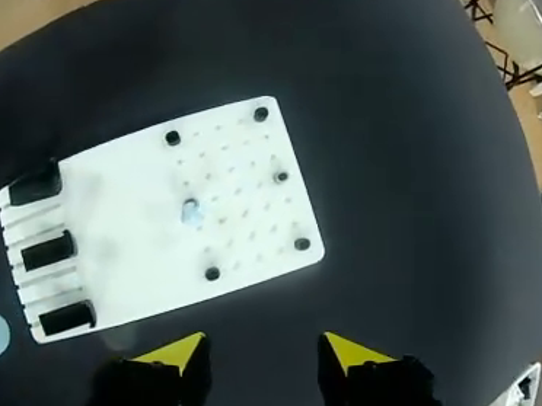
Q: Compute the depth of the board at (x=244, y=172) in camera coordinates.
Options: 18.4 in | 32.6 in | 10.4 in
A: 10.4 in
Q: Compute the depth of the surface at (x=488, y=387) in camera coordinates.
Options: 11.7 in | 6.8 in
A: 11.7 in
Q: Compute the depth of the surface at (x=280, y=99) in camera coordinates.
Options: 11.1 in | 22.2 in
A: 11.1 in
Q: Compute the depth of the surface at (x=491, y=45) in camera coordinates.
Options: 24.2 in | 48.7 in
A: 48.7 in
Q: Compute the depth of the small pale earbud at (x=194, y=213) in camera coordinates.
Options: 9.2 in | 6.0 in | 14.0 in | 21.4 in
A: 9.2 in
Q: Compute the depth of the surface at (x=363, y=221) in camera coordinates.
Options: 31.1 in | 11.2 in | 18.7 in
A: 11.2 in
